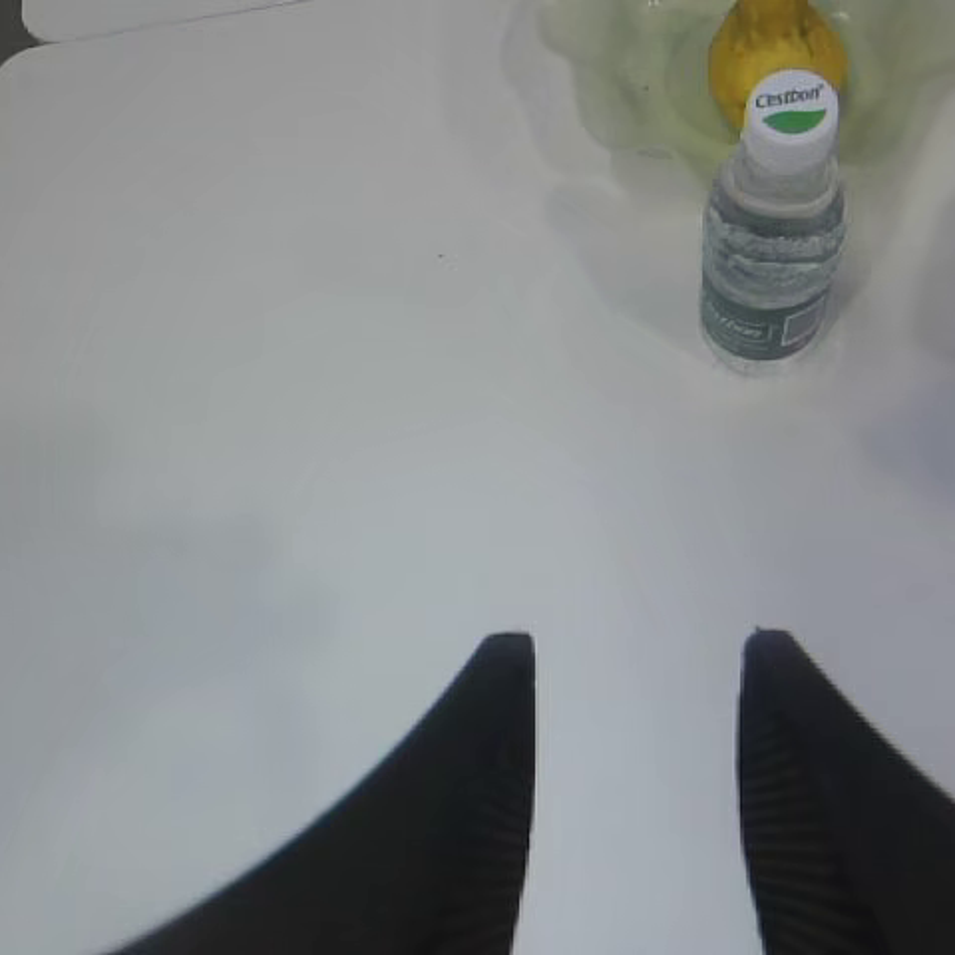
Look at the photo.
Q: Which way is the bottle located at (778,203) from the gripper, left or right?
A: right
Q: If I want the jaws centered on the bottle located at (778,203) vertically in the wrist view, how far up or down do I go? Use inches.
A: Just 1.0 inches up.
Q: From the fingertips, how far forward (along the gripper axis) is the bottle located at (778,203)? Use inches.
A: About 10.9 inches, forward only.
